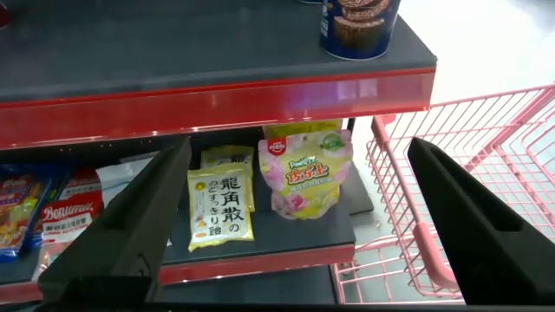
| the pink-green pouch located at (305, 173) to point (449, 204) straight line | 442 millimeters |
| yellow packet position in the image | (220, 208) |
